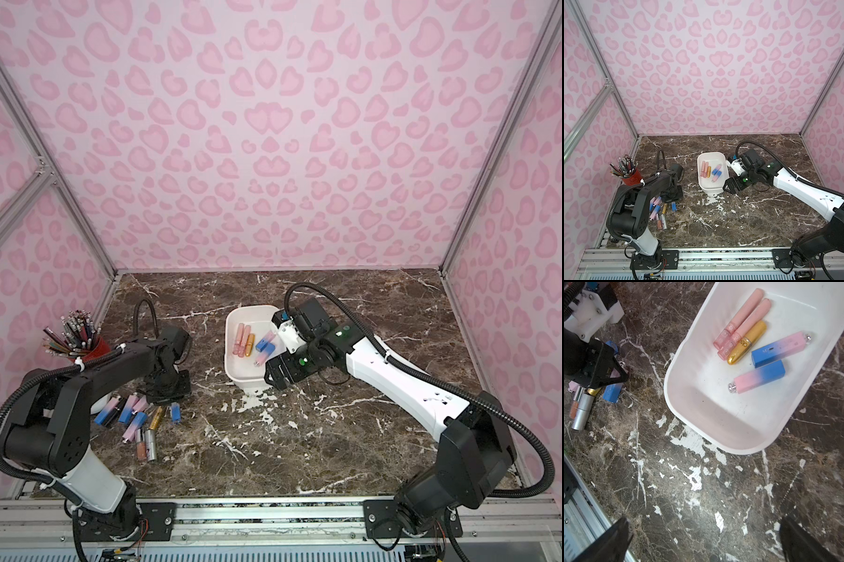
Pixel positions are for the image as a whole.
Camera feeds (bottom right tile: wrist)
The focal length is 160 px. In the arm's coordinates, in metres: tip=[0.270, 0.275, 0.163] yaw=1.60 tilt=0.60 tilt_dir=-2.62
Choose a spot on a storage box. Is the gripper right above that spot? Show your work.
Storage box: at (711, 417)
Spot straight below the gripper: (735, 463)
Offset right in the picture ≈ -0.038 m
Offset up in the picture ≈ 0.067 m
Picture right, in the arm's axes = (cos(yaw), sin(yaw)) = (cos(1.60), sin(1.60)) = (-0.029, 1.000)
Picture up, in the arm's axes = (-sin(yaw), cos(yaw)) = (-1.000, -0.029)
Move = offset right * picture right + offset up * picture up = -0.038 * (-0.029, 1.000) + 0.067 * (-1.000, -0.029) = (-0.066, -0.040) m
Goal = tip + move = (0.270, 0.275) + (-0.066, -0.040) = (0.204, 0.235) m
Distance to move = sqrt((-0.066)^2 + (-0.040)^2) = 0.077 m
Lined up (within 0.02 m)? 0.077 >= 0.02, so no
